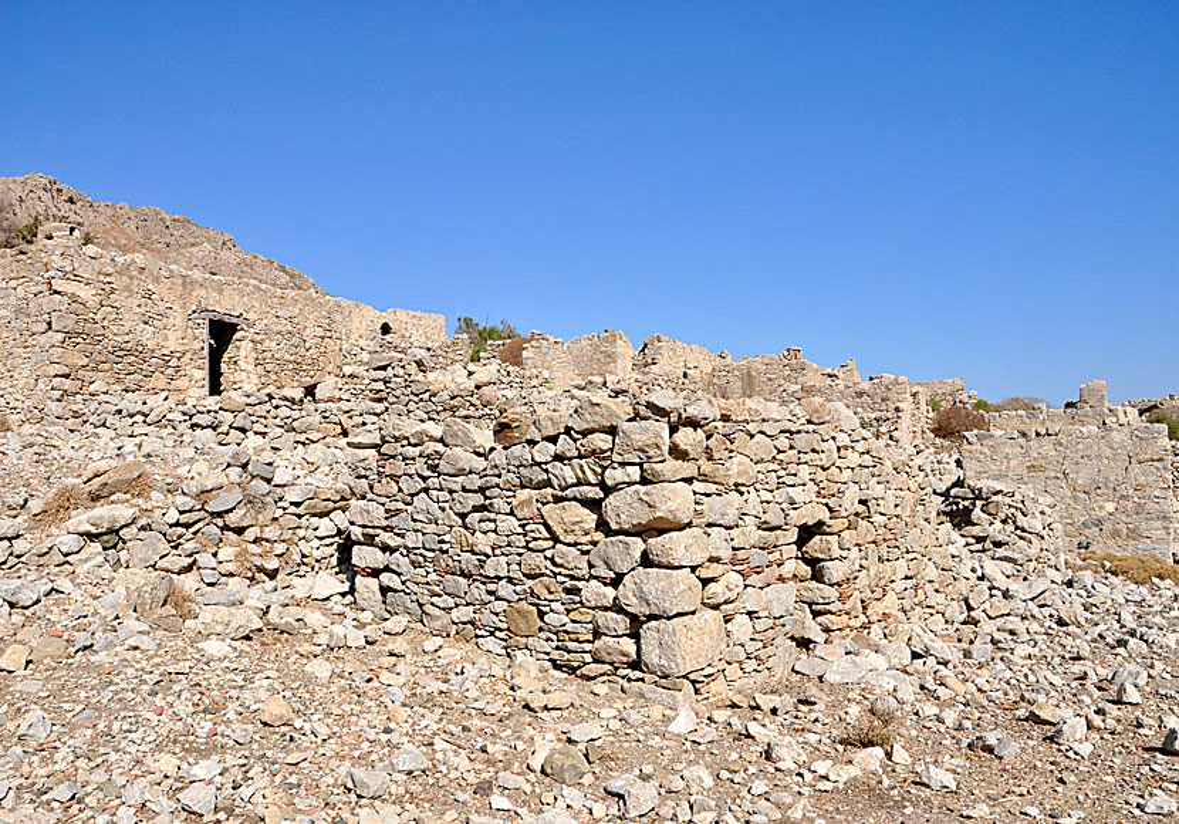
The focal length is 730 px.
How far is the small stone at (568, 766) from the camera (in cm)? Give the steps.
Endpoints: (540, 767), (590, 767)
Physical size ≈ 31.5 cm
Size in pixels = 590 - 540 = 50 px
Distance from the camera = focal length · physical size / size in pixels = 730 · 31.5 / 50 = 459.9 cm
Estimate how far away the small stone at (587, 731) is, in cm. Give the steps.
Endpoints: (567, 735), (603, 729)
Physical size ≈ 24.8 cm
Size in pixels = √((603 - 567)² + (735 - 729)²) = 36 px
Distance from the camera = focal length · physical size / size in pixels = 730 · 24.8 / 36 = 502.9 cm
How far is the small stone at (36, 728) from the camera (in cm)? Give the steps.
Endpoints: (18, 726), (52, 726)
Physical size ≈ 19.9 cm
Size in pixels = 52 - 18 = 34 px
Distance from the camera = focal length · physical size / size in pixels = 730 · 19.9 / 34 = 427.3 cm
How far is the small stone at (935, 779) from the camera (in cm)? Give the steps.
Endpoints: (918, 771), (956, 787)
Physical size ≈ 26.7 cm
Size in pixels = √((956 - 918)² + (787 - 771)²) = 41 px
Distance from the camera = focal length · physical size / size in pixels = 730 · 26.7 / 41 = 475.4 cm
